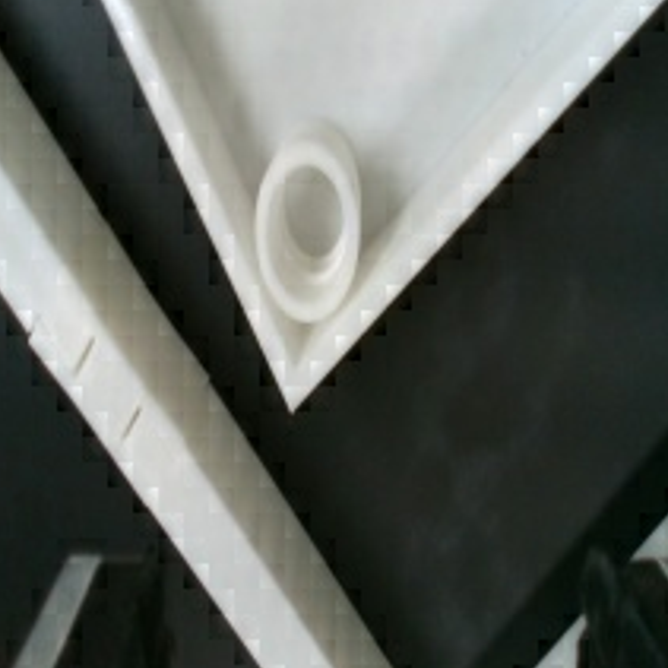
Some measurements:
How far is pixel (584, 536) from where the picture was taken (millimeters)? 201 mm
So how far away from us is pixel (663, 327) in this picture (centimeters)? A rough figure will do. 18 cm
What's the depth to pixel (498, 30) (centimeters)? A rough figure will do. 16 cm
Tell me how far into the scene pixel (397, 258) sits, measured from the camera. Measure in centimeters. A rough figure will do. 15 cm
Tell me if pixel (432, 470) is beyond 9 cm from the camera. yes
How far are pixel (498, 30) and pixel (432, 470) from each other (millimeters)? 95 mm
